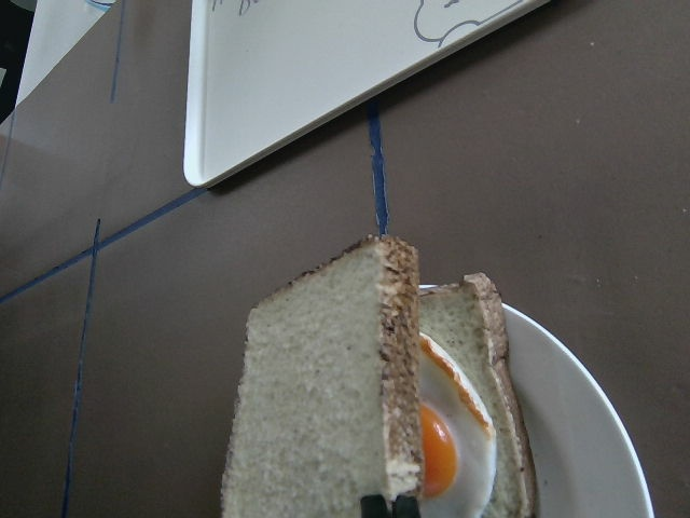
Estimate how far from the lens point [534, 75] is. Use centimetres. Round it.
Roughly 28 cm.

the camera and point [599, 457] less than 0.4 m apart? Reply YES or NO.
YES

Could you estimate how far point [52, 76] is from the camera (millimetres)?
The camera is 868 mm from point [52, 76].

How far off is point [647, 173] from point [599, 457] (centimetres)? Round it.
That's roughly 13 cm.

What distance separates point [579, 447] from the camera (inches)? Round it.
It's about 8 in away.

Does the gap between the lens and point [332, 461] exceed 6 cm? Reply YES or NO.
YES

